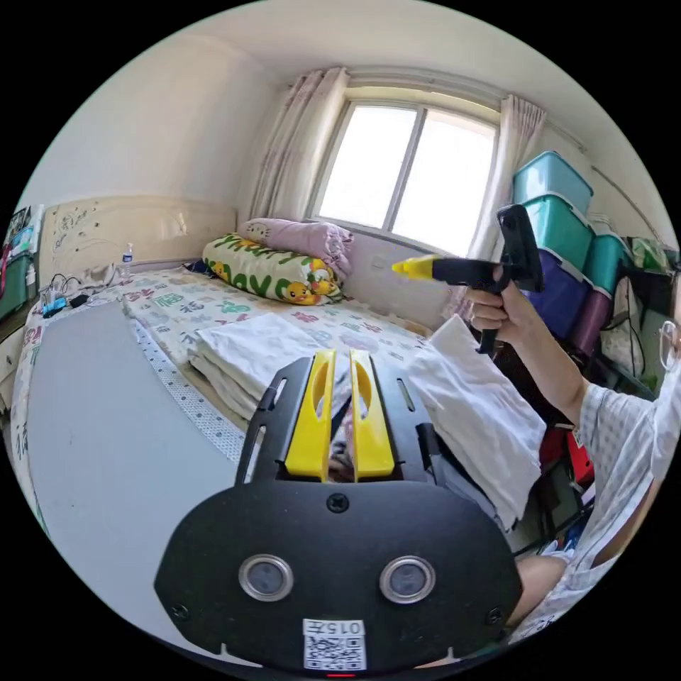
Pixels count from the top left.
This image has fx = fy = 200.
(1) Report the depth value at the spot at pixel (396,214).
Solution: It's 1298 mm away.
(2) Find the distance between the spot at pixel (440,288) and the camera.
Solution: Roughly 1191 mm.
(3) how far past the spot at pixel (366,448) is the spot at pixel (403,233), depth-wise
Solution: 1275 mm, approximately.
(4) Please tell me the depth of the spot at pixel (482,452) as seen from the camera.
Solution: About 192 mm.
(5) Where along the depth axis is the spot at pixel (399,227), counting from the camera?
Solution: About 1336 mm.
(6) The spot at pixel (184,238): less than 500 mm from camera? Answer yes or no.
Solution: No.
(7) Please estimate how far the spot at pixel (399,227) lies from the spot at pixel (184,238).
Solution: Best guess: 1748 mm.
